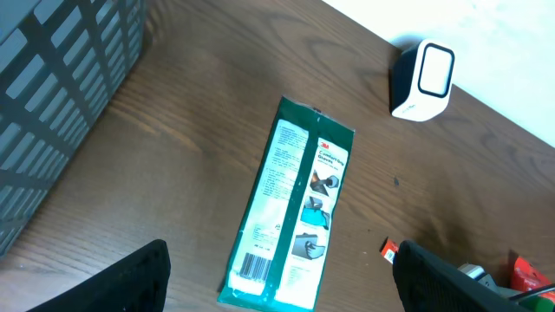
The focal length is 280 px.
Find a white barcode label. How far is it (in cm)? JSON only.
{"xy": [255, 268], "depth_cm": 36.6}
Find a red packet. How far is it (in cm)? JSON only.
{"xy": [529, 280], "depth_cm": 53.3}
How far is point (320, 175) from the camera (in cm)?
42.8
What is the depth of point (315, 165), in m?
0.428
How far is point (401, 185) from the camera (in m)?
0.498
